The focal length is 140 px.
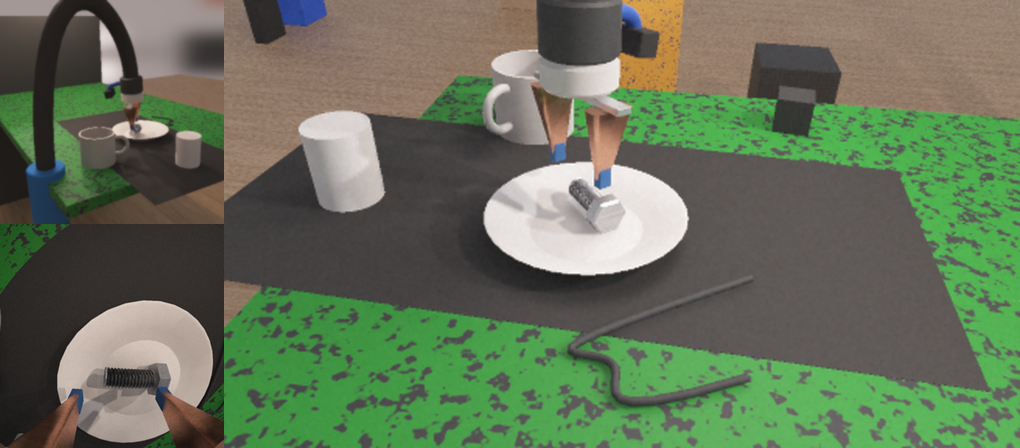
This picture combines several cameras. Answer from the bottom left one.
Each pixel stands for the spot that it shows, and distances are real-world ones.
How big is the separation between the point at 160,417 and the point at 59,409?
145 millimetres

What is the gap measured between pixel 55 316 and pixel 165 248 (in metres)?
0.14

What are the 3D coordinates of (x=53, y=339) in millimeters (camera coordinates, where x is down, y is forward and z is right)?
(4, 132, -60)

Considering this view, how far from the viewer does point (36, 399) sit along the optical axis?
144 mm

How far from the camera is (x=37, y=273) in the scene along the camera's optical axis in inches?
4.58

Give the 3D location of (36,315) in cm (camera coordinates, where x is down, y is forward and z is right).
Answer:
(-2.1, 12.5, -7.8)

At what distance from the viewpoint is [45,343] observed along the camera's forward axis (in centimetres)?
13.2

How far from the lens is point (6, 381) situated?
0.14 metres

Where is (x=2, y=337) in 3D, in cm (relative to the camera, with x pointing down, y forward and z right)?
(0.1, 12.5, -13.0)

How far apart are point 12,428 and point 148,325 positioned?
27.3 centimetres

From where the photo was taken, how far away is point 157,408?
15.6 cm

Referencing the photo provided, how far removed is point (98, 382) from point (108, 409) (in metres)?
0.04

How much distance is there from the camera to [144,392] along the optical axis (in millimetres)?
148

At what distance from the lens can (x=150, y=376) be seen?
0.12 m

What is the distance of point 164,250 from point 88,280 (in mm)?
89

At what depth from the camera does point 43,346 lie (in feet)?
0.43

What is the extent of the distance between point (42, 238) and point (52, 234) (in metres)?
0.01

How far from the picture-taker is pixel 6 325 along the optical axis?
0.404 feet
